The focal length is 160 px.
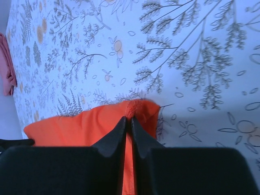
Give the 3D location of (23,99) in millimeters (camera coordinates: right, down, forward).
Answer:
(-406, 0, 603)

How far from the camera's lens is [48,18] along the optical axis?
29.9 cm

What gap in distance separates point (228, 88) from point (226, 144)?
0.040 m

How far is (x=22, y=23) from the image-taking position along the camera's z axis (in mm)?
438

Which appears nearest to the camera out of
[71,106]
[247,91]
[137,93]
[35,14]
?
[247,91]

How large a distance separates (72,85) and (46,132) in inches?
8.38

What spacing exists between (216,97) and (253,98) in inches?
0.82

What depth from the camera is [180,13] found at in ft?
0.388

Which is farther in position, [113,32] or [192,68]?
[113,32]

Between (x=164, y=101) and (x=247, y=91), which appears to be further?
(x=164, y=101)

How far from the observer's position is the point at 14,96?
754mm

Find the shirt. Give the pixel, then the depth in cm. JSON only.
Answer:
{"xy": [81, 125], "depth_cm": 25.8}

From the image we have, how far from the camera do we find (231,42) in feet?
0.323

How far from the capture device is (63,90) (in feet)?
1.006

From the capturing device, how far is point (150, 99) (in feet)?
0.502

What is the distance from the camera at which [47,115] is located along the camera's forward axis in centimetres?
40.9

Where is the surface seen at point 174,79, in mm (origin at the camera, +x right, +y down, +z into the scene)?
(37, -16, 131)

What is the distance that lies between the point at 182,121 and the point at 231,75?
0.168ft
